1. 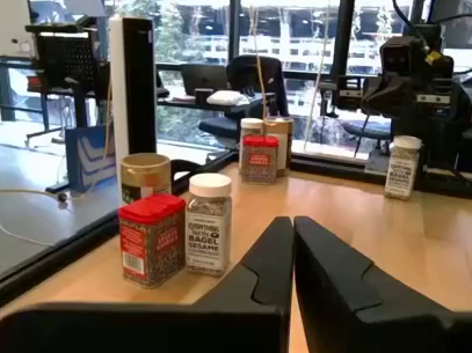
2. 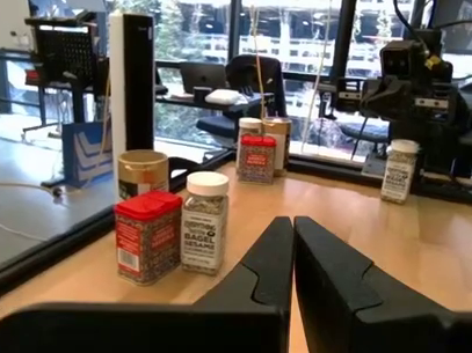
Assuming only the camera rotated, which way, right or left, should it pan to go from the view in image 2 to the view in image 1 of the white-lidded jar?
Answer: right
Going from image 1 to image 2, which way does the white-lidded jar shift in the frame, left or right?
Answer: right
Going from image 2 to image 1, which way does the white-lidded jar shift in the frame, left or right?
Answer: left
